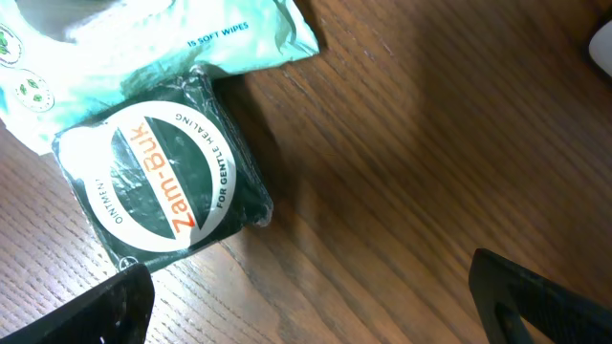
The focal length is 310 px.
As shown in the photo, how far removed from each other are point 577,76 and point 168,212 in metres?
0.20

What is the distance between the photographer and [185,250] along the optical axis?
115mm

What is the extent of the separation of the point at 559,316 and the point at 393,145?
0.09m

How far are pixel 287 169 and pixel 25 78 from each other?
9.8cm

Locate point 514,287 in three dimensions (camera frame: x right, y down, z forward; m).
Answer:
(0.050, 0.028, 0.073)

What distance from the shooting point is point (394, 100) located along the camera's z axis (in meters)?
0.14

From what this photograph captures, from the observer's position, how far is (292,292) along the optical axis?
0.14 meters

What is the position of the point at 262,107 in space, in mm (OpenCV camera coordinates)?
(-18, -28, 139)

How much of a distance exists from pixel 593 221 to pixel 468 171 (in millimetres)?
71

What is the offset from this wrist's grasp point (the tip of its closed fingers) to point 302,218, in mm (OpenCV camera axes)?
(0, -13, 48)

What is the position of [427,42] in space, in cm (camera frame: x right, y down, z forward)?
(5.8, -5.9, 14.3)

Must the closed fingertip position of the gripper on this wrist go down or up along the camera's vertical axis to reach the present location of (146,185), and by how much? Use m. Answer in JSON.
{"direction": "up", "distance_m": 0.029}

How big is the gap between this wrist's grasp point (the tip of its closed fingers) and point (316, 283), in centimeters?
5.3

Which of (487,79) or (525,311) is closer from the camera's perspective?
(525,311)

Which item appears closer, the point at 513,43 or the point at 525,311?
the point at 525,311

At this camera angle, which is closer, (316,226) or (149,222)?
(149,222)

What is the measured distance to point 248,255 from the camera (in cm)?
14.2

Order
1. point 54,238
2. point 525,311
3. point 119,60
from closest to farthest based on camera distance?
point 525,311, point 119,60, point 54,238

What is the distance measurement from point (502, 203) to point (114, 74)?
0.570 feet

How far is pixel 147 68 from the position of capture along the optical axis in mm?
107

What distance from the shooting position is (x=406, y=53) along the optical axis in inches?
5.60

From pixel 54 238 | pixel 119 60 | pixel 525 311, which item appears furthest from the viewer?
pixel 54 238

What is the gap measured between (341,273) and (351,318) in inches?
0.89

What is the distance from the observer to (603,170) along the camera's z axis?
15.2 cm

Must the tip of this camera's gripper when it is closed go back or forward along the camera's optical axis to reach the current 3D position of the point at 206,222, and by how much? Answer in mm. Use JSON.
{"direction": "forward", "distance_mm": 20}

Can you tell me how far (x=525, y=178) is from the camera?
15.0 cm

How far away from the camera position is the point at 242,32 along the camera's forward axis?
0.11 metres
